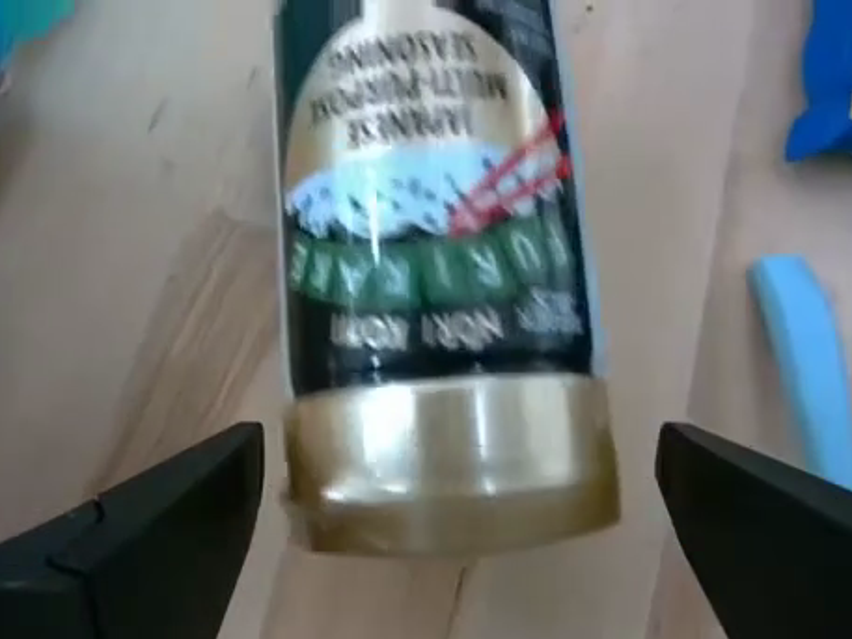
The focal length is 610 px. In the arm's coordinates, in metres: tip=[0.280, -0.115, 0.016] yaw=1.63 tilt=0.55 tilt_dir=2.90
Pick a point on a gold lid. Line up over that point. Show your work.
Gold lid: pixel (450, 462)
Going straight down, the gripper lands at: (467, 446)
Error right in the image ≈ -0.009 m
Error up in the image ≈ -0.001 m
Image right, in the arm's axes = (cos(yaw), sin(yaw)) = (cos(1.63), sin(1.63)) = (-0.059, 0.998)
Image up, in the arm's axes = (-sin(yaw), cos(yaw)) = (-0.998, -0.059)
Move = error right × image right + error up × image up = -0.009 × (-0.059, 0.998) + (-0.001) × (-0.998, -0.059) = (0.002, -0.009) m
New position = tip + move = (0.280, -0.115) + (0.002, -0.009) = (0.282, -0.124) m
Distance to move = √(0.002² + (-0.009)²) = 0.009 m
Lined up already (within 0.02 m)? 0.009 < 0.02, so yes
